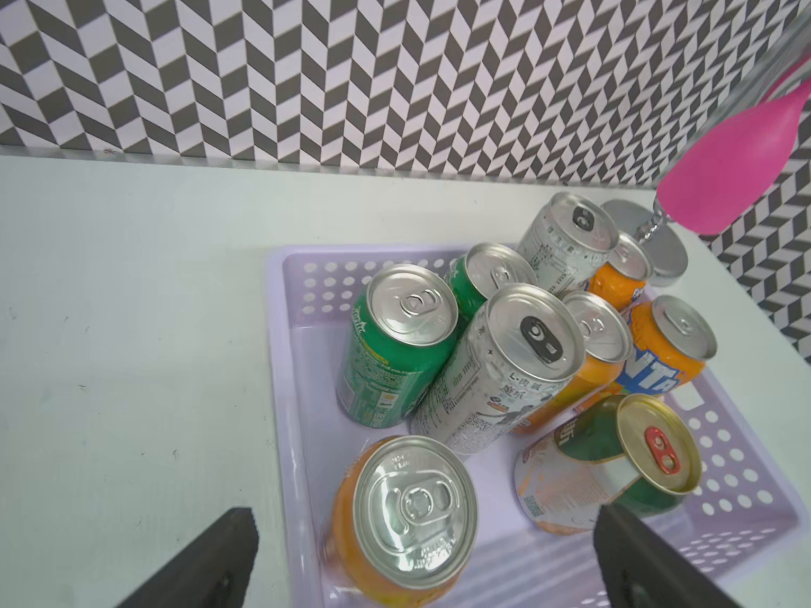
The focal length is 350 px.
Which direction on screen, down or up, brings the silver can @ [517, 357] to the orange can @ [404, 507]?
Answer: Down.
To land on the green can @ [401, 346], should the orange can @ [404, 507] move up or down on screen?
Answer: Up.
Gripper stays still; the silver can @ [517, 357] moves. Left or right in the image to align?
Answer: Left.
